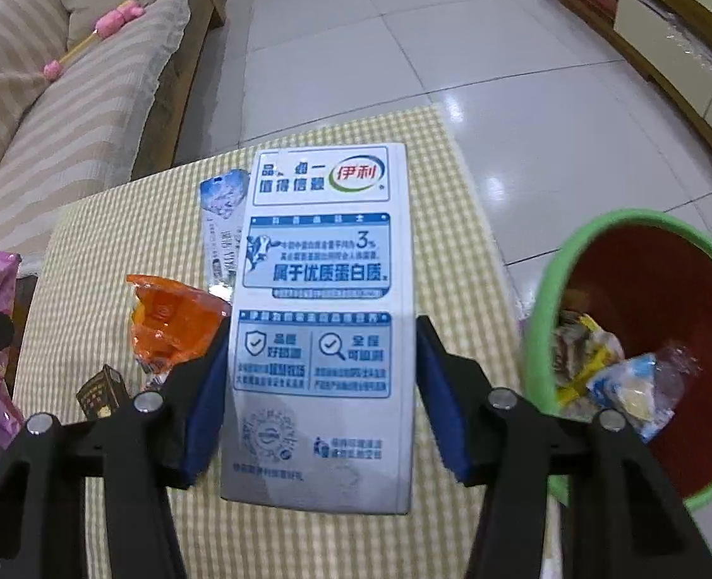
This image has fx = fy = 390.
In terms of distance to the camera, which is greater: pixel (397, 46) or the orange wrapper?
Pixel (397, 46) is farther.
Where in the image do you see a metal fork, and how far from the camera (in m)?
This image doesn't seem to have a metal fork in it.
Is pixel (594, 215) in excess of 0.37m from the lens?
Yes.
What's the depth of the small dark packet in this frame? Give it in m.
I'd estimate 0.29m.
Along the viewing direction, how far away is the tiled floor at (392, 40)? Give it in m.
That's 1.19m.
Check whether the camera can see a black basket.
No.
